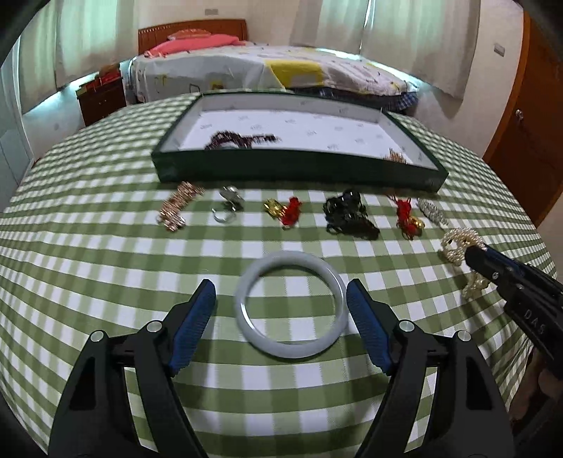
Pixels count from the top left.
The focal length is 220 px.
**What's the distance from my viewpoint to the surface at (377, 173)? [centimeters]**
approximately 20.4 cm

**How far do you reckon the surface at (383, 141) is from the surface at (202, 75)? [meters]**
approximately 0.693 m

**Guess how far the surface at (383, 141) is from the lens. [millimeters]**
approximately 305 mm

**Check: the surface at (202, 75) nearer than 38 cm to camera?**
no

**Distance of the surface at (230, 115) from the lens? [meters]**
approximately 0.308 m

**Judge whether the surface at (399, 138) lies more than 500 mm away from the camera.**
no

